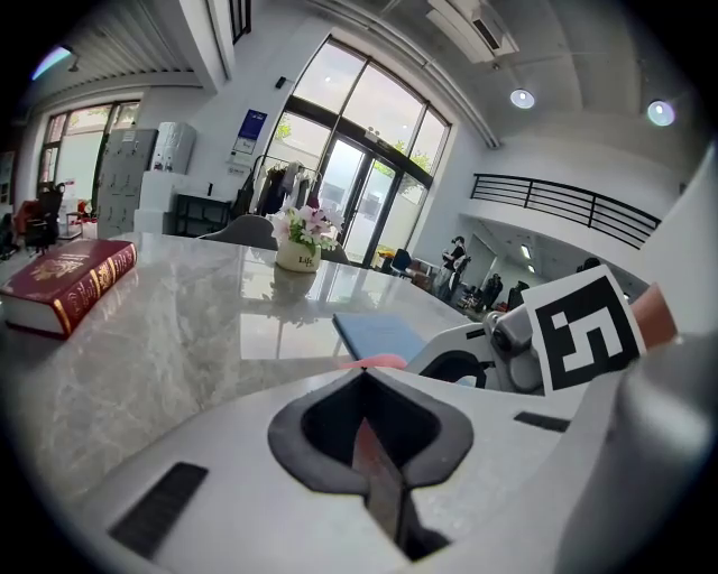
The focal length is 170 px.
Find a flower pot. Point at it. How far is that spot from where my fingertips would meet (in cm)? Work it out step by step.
Where the fingertips would meet: pixel (372, 363), depth ≈ 11.0 cm
Flower pot: pixel (293, 256), depth ≈ 42.5 cm
Forward = object depth - fingertip depth = 42.5 - 11.0 = 31.5 cm
Right of the fingertips ≈ -18.4 cm
Down from the fingertips ≈ -13.1 cm
Total distance = sqrt(forward^2 + right^2 + down^2) = sqrt(31.5^2 + (-18.4)^2 + (-13.1)^2) = 38.8 cm
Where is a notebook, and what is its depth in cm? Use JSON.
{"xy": [367, 333], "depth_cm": 27.1}
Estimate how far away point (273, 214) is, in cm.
225.4
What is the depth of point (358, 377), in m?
0.094
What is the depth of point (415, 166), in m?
3.264
